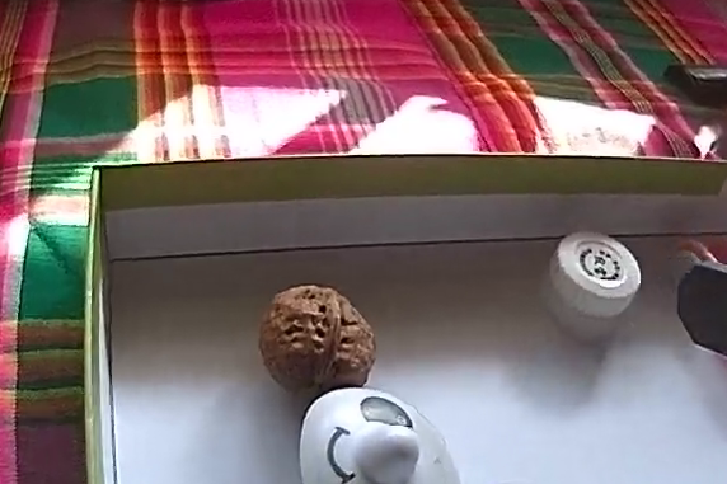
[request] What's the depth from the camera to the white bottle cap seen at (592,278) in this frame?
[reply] About 21.7 cm.
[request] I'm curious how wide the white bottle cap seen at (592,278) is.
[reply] About 2.6 cm.
